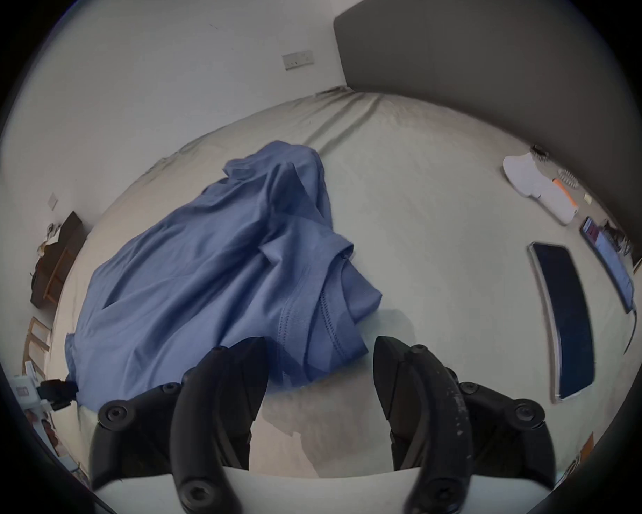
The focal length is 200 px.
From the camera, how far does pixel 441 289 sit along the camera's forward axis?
13.6 centimetres

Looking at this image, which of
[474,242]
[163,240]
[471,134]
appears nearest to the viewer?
[474,242]

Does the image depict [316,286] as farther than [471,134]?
No

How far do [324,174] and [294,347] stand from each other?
0.237 m

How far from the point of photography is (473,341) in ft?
0.346

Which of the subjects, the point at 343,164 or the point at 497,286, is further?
the point at 343,164

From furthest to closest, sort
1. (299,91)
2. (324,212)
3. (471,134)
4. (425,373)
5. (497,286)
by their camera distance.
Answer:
1. (299,91)
2. (471,134)
3. (324,212)
4. (497,286)
5. (425,373)

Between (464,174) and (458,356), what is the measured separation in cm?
23.8

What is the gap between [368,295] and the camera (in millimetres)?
133

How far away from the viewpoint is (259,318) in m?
0.125

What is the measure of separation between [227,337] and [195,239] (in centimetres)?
16.5

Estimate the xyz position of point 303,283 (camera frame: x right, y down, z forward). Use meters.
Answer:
(-0.012, 0.018, 0.135)

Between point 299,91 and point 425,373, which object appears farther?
point 299,91

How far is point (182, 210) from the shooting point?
27.1 cm

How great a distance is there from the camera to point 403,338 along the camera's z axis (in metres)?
0.122

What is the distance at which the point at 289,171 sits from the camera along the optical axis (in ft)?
0.662

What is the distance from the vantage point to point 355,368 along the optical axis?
0.118 meters

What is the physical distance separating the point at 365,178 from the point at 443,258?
0.487ft

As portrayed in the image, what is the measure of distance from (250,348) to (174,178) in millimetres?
673

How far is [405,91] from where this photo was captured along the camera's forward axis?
0.541 metres

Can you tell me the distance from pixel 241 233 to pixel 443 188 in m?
0.235

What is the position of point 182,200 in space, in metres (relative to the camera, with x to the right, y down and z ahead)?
(-0.302, -0.120, 0.351)

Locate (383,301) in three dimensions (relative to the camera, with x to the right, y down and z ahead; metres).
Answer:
(0.047, 0.034, 0.143)
